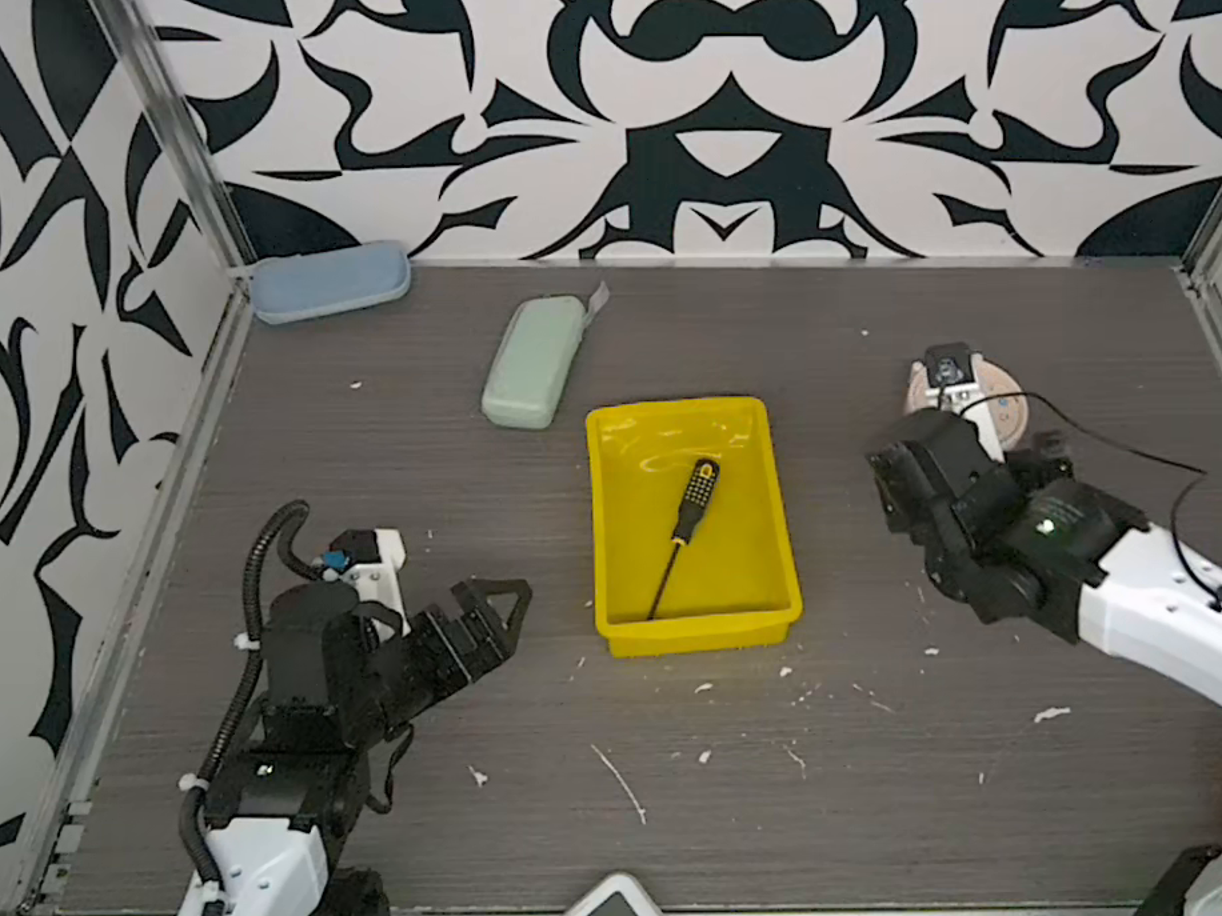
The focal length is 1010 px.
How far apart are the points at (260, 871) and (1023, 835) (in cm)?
59.0
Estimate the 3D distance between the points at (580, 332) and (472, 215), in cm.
22.0
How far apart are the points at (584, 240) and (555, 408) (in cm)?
27.1
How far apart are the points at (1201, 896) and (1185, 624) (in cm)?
25.7
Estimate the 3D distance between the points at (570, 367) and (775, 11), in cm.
43.0
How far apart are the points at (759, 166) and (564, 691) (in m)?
0.620
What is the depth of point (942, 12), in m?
1.034
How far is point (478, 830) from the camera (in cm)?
84.4
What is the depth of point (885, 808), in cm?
83.9
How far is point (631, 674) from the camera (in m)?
0.908
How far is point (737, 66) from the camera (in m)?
1.076
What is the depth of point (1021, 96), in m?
1.106
